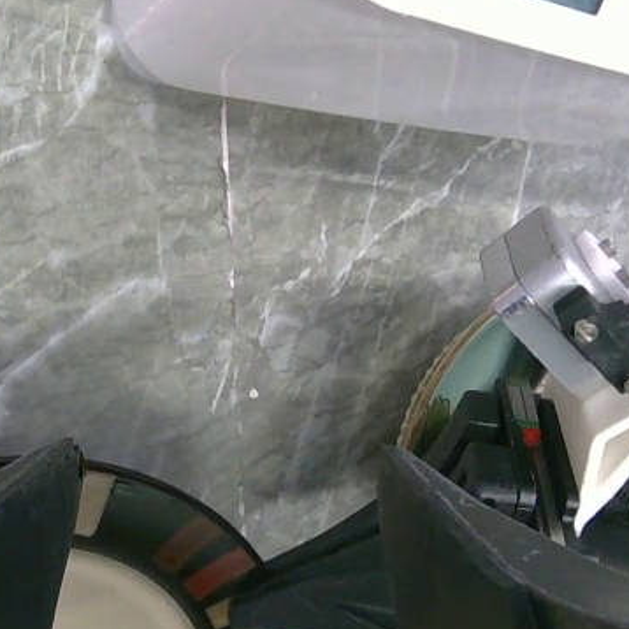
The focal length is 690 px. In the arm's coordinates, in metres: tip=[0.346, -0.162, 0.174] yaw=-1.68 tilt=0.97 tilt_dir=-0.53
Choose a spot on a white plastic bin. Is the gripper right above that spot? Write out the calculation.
White plastic bin: pixel (399, 57)
Where the gripper would land: (47, 408)
Gap right in the picture ≈ 0.086 m
Gap up in the picture ≈ 0.122 m
Picture right, in the arm's axes = (cos(yaw), sin(yaw)) = (cos(-1.68), sin(-1.68)) = (-0.109, -0.994)
Picture up, in the arm's axes = (-sin(yaw), cos(yaw)) = (0.994, -0.109)
Move = gap right · picture right + gap up · picture up = 0.086 · (-0.109, -0.994) + 0.122 · (0.994, -0.109) = (0.112, -0.099) m
Goal = tip + move = (0.346, -0.162) + (0.112, -0.099) = (0.458, -0.261) m
Distance to move = √(0.112² + (-0.099)²) = 0.149 m
Lined up (within 0.02 m)? 0.149 ≥ 0.02, so no
